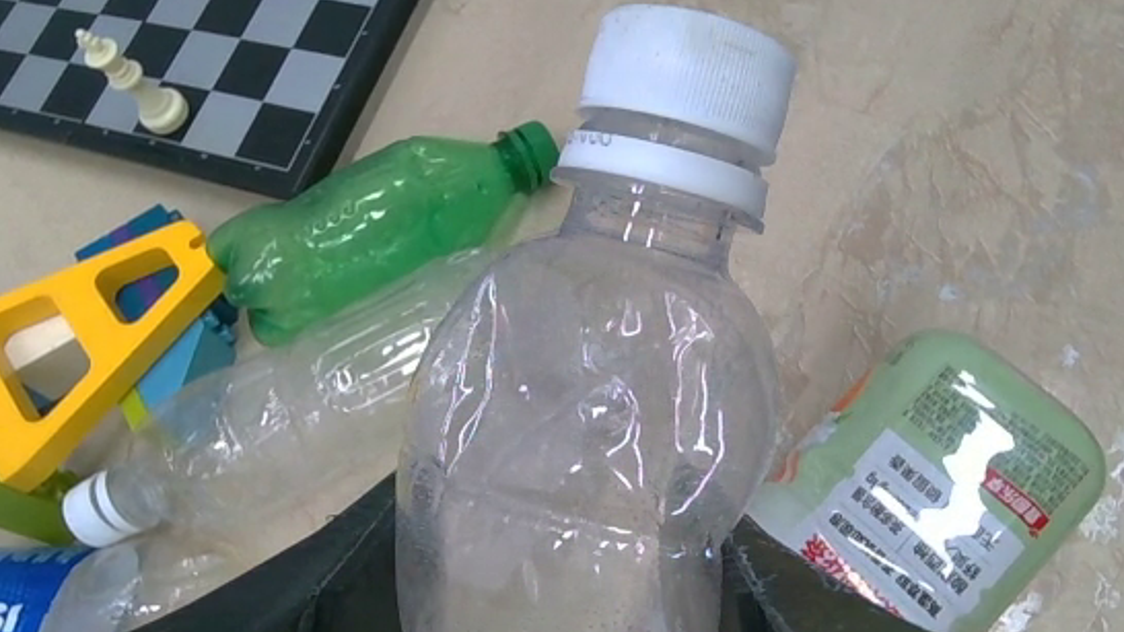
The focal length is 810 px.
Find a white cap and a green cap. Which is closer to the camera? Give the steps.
White cap: at (93, 519), depth ≈ 33.2 cm
Green cap: at (528, 149), depth ≈ 37.4 cm
Compare the depths: 33.2 < 37.4
Answer: white cap
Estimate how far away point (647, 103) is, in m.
0.105
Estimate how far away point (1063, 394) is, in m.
0.320
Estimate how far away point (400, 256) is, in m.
0.354
